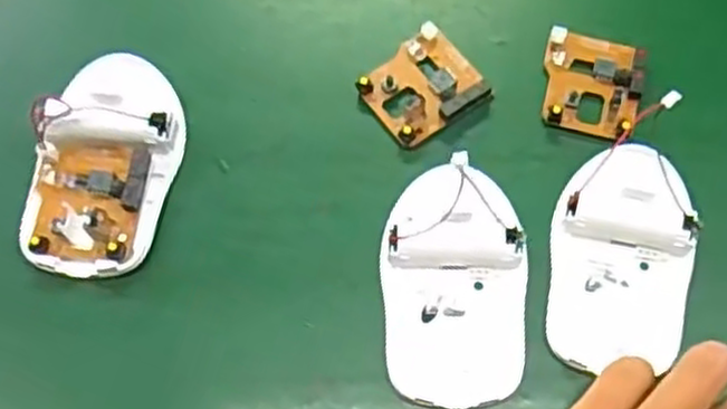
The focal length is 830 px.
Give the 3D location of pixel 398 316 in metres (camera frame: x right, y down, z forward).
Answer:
(0.014, 0.045, 0.329)

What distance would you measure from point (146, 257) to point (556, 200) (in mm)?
172

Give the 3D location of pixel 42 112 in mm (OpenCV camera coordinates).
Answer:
(-132, -38, 359)

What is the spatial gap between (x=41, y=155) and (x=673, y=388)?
26.5 centimetres

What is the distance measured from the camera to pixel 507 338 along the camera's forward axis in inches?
12.76

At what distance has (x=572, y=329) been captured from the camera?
324 millimetres

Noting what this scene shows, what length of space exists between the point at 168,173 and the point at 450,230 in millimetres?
124

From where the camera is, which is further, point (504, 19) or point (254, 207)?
point (504, 19)

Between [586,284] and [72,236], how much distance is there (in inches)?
8.20

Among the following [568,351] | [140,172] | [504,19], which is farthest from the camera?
[504,19]

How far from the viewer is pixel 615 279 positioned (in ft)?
1.093

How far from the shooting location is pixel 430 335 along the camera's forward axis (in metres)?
0.327

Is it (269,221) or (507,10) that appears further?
(507,10)

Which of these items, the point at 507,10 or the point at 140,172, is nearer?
the point at 140,172

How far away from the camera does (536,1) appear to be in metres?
0.402

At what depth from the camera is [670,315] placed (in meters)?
0.324

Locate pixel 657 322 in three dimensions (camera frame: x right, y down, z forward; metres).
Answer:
(0.118, 0.047, 0.324)

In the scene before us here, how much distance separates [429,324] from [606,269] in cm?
7.7

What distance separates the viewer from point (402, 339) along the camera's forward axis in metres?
0.325

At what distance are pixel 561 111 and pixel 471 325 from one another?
0.347ft

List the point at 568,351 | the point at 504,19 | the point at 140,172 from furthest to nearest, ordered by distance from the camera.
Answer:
1. the point at 504,19
2. the point at 140,172
3. the point at 568,351

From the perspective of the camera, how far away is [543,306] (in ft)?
1.079

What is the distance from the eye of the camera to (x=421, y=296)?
1.094 ft
